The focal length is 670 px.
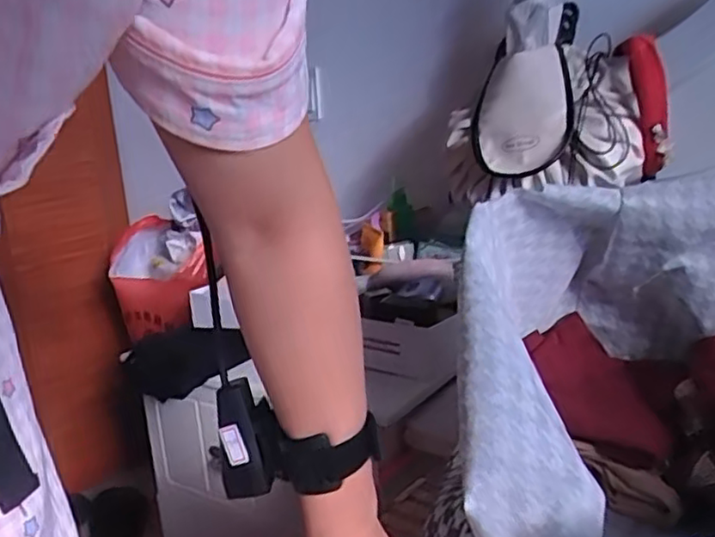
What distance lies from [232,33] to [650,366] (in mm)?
656

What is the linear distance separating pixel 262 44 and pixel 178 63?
0.128ft

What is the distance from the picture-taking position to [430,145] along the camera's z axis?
1.010m

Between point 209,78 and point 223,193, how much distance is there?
77 millimetres

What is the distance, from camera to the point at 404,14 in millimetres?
1029

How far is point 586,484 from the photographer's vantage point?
43.4 cm

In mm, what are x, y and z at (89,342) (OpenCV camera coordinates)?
(-582, 160, 1460)

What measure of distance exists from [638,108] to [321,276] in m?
0.568

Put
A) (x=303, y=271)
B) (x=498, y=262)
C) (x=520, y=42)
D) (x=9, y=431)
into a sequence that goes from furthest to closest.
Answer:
1. (x=520, y=42)
2. (x=498, y=262)
3. (x=9, y=431)
4. (x=303, y=271)

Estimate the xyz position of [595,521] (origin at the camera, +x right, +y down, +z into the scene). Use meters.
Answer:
(0.147, 0.157, 0.416)

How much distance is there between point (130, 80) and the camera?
0.280 m

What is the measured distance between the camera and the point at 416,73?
102.3 centimetres

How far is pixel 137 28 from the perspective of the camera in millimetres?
249

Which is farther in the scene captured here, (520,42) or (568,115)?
(520,42)

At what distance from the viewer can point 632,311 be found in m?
0.787

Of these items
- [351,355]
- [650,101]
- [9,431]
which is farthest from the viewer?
[650,101]

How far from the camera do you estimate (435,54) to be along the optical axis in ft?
3.288

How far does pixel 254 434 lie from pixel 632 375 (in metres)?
0.489

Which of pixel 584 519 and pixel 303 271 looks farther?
pixel 584 519

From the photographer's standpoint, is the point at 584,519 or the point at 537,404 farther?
the point at 537,404

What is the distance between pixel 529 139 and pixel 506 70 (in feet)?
0.377

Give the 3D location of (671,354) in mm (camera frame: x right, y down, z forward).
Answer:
(353, 96, 756)

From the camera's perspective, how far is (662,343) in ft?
2.517
